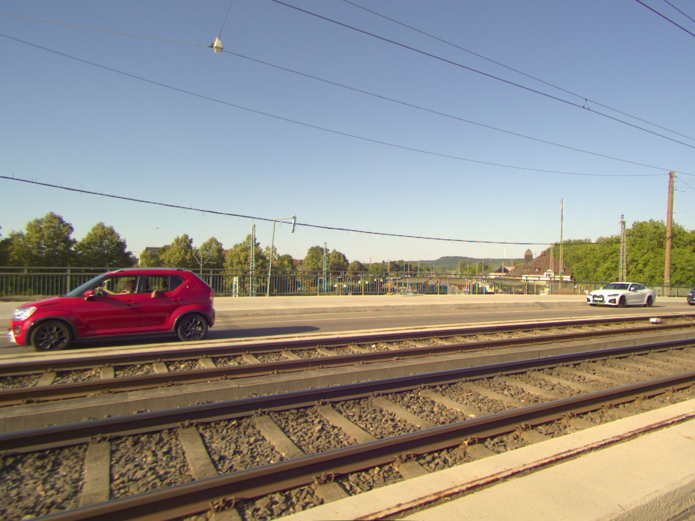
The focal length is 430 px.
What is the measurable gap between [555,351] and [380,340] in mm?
3169

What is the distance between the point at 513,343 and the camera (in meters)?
8.18

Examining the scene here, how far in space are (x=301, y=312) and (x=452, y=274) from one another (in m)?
13.5

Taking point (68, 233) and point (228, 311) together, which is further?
point (68, 233)

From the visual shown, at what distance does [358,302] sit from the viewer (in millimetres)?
17494

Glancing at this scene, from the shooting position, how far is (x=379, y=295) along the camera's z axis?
66.8 ft

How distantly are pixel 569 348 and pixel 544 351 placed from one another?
0.68 metres

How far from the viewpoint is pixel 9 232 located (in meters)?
62.7

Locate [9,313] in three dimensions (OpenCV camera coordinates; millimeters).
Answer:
(-9450, 1429, 12465)

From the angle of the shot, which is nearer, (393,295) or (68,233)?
(393,295)

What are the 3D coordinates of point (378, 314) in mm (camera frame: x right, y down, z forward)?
(1050, 1776, 14445)

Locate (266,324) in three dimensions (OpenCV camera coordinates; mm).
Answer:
(-2233, 1691, 11965)

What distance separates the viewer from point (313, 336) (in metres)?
7.87

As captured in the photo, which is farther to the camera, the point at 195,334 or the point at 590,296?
the point at 590,296

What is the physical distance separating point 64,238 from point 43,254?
3.72m

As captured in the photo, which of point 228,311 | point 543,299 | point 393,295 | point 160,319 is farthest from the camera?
point 543,299

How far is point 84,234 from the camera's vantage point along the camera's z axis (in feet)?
231

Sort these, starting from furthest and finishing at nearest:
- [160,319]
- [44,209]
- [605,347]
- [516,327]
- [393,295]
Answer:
1. [44,209]
2. [393,295]
3. [516,327]
4. [160,319]
5. [605,347]

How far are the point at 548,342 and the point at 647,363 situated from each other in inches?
58.2

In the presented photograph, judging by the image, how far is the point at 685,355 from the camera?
7.11m

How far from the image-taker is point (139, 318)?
346 inches

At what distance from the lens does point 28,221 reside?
64014 millimetres

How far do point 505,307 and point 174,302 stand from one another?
46.1ft
